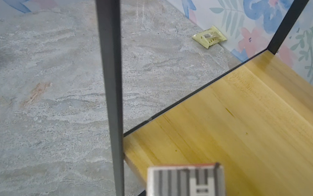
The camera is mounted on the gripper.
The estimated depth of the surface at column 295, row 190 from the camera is 5.3 inches.
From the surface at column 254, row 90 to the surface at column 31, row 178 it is 11.5 inches.
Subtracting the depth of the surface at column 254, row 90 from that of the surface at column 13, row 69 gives 8.3 inches.
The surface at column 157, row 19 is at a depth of 21.9 inches.
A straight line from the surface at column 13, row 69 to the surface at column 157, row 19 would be 12.7 inches long.
